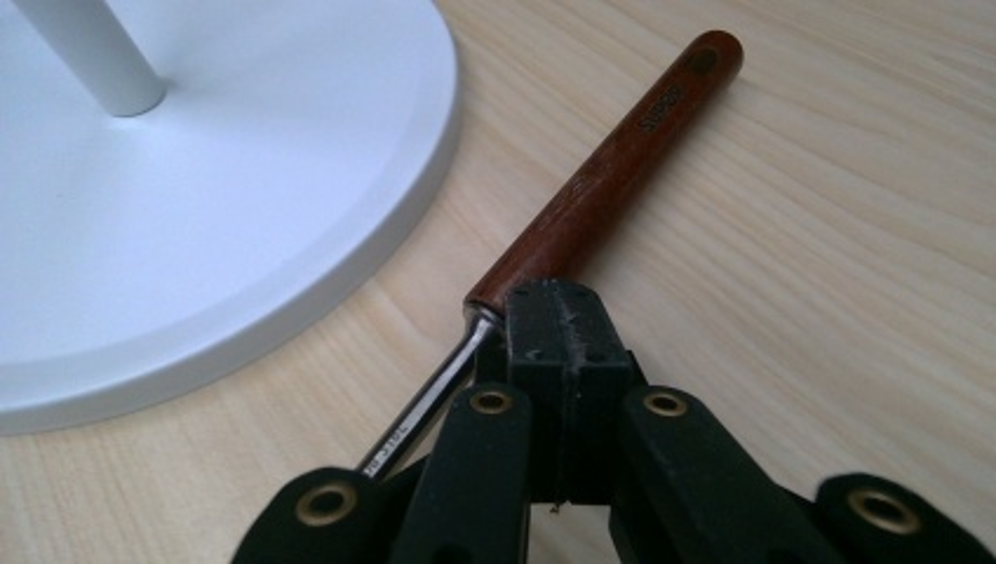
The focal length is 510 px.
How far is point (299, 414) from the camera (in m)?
0.118
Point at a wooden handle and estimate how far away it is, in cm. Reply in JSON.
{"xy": [548, 252], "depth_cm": 10.8}
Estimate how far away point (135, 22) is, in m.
0.187
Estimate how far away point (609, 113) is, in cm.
16.5
